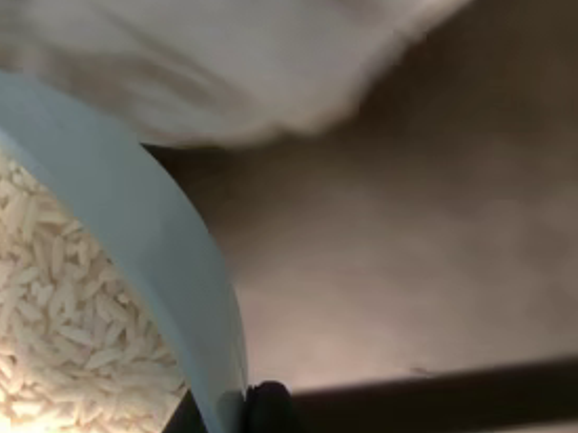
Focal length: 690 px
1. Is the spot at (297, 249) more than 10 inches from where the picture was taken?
nope
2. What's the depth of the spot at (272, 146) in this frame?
7.4 inches
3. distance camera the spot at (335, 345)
7.8 inches
